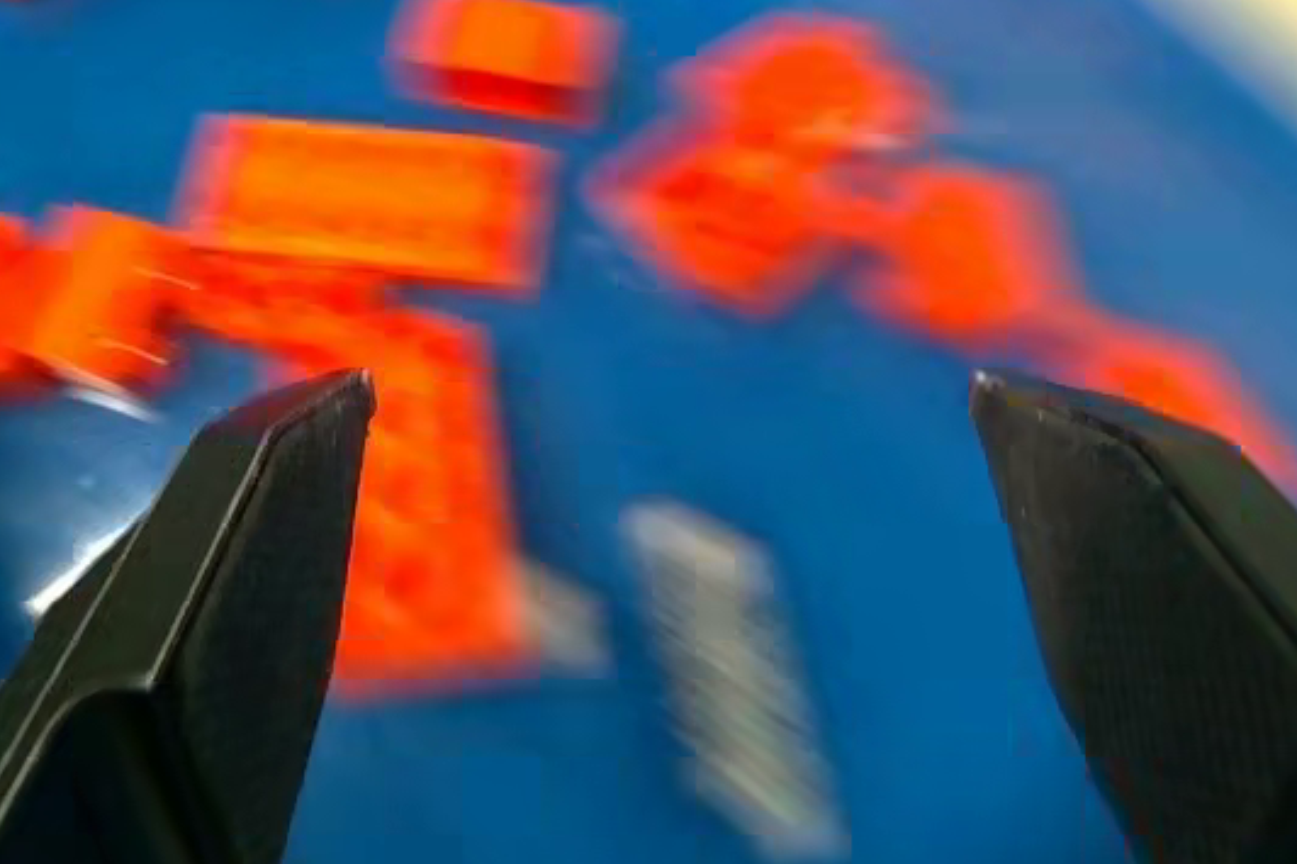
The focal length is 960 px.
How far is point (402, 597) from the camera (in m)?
0.149
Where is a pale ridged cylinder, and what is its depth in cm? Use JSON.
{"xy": [733, 707], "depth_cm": 14.8}
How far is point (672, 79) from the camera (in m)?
0.202
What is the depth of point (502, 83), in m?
0.198
